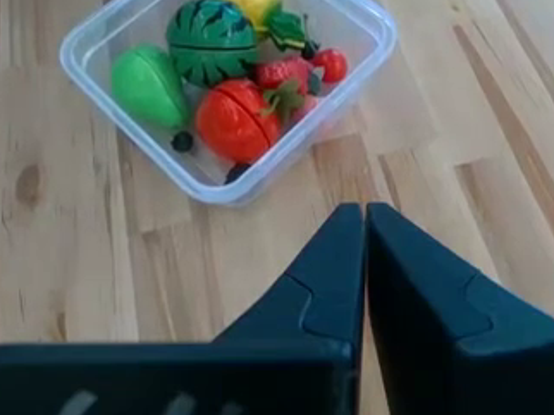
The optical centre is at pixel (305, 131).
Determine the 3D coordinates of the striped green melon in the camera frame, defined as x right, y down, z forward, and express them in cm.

[-6.6, -6.3, 36.6]

